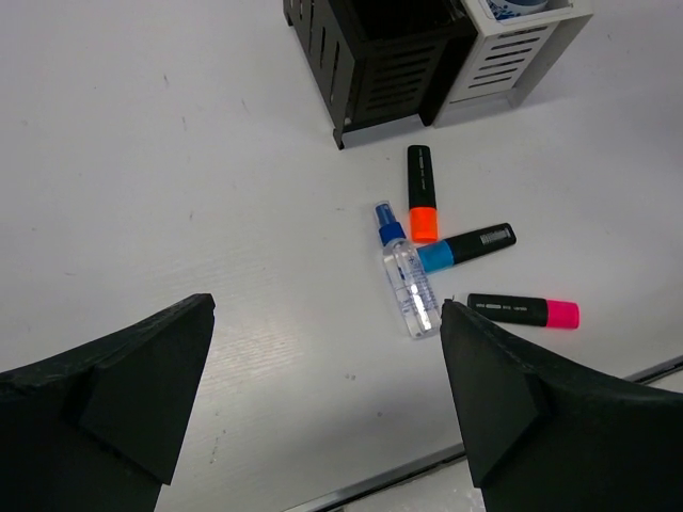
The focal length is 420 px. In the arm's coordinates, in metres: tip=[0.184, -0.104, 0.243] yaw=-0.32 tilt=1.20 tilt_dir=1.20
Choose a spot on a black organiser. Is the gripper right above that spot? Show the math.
Black organiser: pixel (385, 58)
Going straight down, the gripper lands at: (304, 361)
Gap right in the image ≈ 0.054 m
Gap up in the image ≈ 0.226 m
Image right, in the arm's axes = (cos(yaw), sin(yaw)) = (cos(-0.32), sin(-0.32)) = (0.949, -0.315)
Image up, in the arm's axes = (-sin(yaw), cos(yaw)) = (0.315, 0.949)
Move = gap right × image right + gap up × image up = 0.054 × (0.949, -0.315) + 0.226 × (0.315, 0.949) = (0.122, 0.197) m
Target = tip + move = (0.184, -0.104) + (0.122, 0.197) = (0.306, 0.093) m
Length of the move = √(0.122² + 0.197²) = 0.232 m
Lined up (within 0.02 m)? 0.232 ≥ 0.02, so no
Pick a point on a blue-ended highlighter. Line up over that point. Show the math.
Blue-ended highlighter: pixel (459, 250)
Going straight down, the gripper lands at: (304, 361)
Gap right in the image ≈ 0.142 m
Gap up in the image ≈ 0.102 m
Image right, in the arm's axes = (cos(yaw), sin(yaw)) = (cos(-0.32), sin(-0.32)) = (0.949, -0.315)
Image up, in the arm's axes = (-sin(yaw), cos(yaw)) = (0.315, 0.949)
Move = gap right × image right + gap up × image up = 0.142 × (0.949, -0.315) + 0.102 × (0.315, 0.949) = (0.167, 0.052) m
Target = tip + move = (0.184, -0.104) + (0.167, 0.052) = (0.351, -0.052) m
Length of the move = √(0.167² + 0.052²) = 0.175 m
Lined up to begin with (within 0.02 m)? 0.175 ≥ 0.02, so no
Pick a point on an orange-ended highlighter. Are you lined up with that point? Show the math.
Orange-ended highlighter: pixel (421, 171)
Going straight down, the gripper lands at: (304, 361)
Gap right in the image ≈ 0.109 m
Gap up in the image ≈ 0.185 m
Image right, in the arm's axes = (cos(yaw), sin(yaw)) = (cos(-0.32), sin(-0.32)) = (0.949, -0.315)
Image up, in the arm's axes = (-sin(yaw), cos(yaw)) = (0.315, 0.949)
Move = gap right × image right + gap up × image up = 0.109 × (0.949, -0.315) + 0.185 × (0.315, 0.949) = (0.162, 0.141) m
Target = tip + move = (0.184, -0.104) + (0.162, 0.141) = (0.346, 0.037) m
Length of the move = √(0.162² + 0.141²) = 0.215 m
Lined up (within 0.02 m)? 0.215 ≥ 0.02, so no
